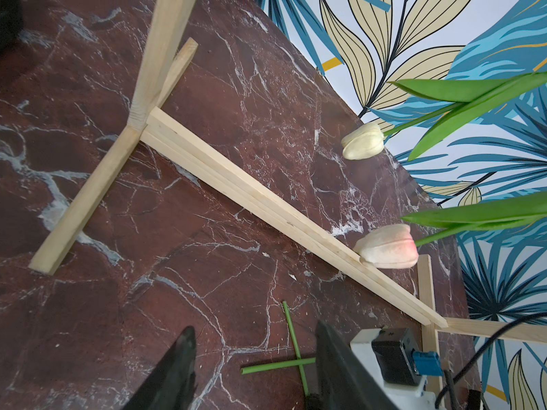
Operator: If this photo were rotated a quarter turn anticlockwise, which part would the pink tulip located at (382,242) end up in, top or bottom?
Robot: top
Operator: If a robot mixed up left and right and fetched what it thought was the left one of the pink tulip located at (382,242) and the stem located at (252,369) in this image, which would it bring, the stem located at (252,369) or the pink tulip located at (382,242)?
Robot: the pink tulip
